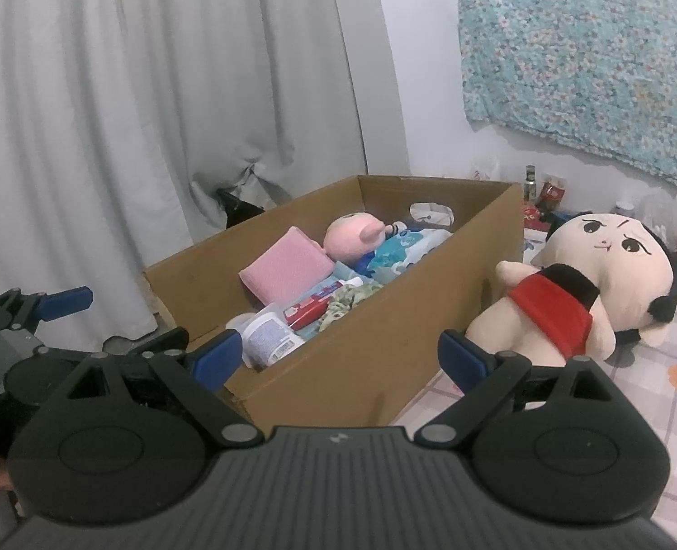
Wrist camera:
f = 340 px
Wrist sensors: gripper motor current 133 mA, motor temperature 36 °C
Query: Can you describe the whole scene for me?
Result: An open brown box holding a pink plush toy, a pink cloth-like item, a white container and other items sits in the middle of the view. To its right, a large plush doll in a red and black outfit rests on a checked surface, with a few bottles behind it. Grey curtains hang on the left, a blue patterned cloth hangs on the wall, and black gripper parts fill the foreground.
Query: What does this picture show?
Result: A robot gripper is in front of an open box of mixed items, with a plush doll lying beside it.
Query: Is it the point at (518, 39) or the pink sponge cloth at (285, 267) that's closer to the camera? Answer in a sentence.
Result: The point at (518, 39) and the pink sponge cloth at (285, 267) differ in depth, and the closer of them is the pink sponge cloth at (285, 267).
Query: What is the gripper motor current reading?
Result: 133 mA
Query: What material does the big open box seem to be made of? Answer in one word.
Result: Cardboard
